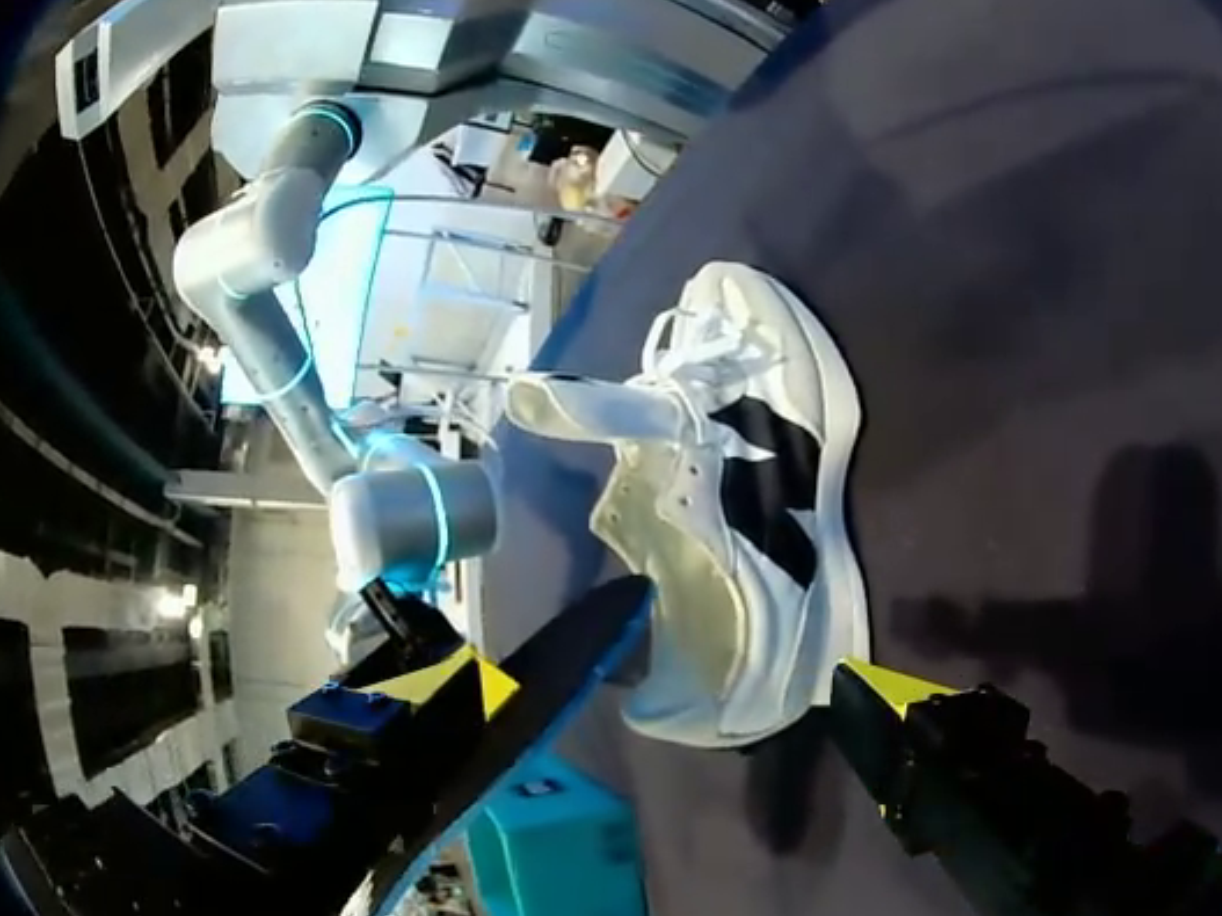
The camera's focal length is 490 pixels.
How long is it, the white tongue?
A: 3.3 centimetres B: 8.9 centimetres C: 5.4 centimetres
B
